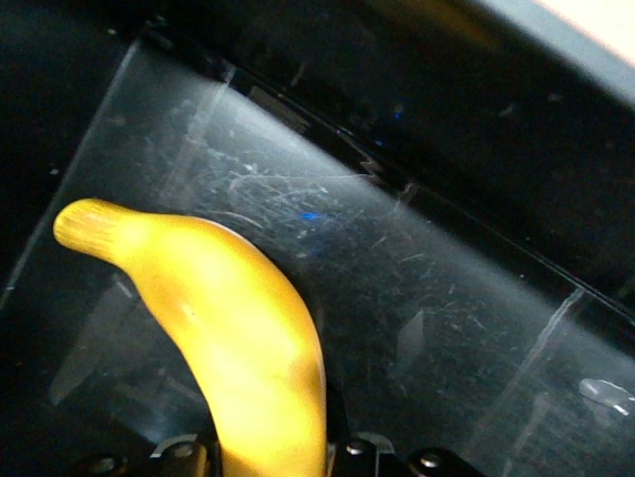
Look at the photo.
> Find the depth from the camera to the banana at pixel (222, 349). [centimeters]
Approximately 11.9 centimeters
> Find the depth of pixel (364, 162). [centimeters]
Approximately 14.7 centimeters
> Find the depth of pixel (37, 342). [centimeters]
Approximately 15.8 centimeters
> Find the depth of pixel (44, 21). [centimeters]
Approximately 11.5 centimeters
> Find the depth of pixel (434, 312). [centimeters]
Approximately 15.3 centimeters
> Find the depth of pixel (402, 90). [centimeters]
Approximately 8.7 centimeters
